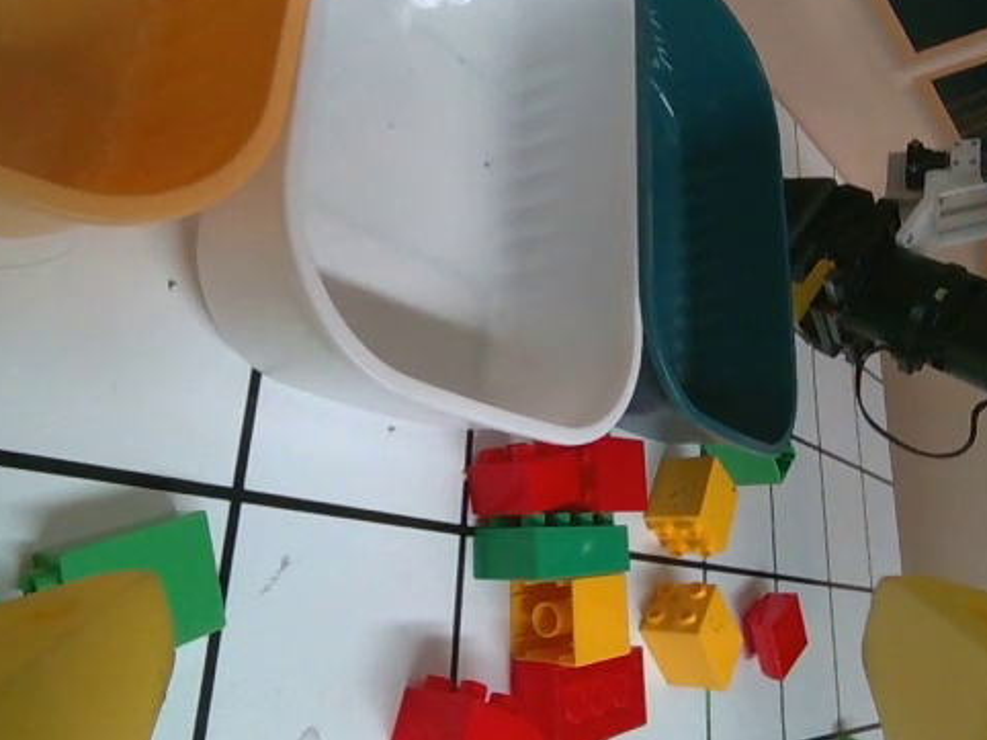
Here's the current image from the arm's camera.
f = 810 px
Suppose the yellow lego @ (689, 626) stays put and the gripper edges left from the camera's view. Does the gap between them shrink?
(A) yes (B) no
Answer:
B
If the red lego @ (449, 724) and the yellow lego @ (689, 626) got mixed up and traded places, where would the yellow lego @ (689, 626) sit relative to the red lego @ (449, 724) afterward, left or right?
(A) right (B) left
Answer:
B
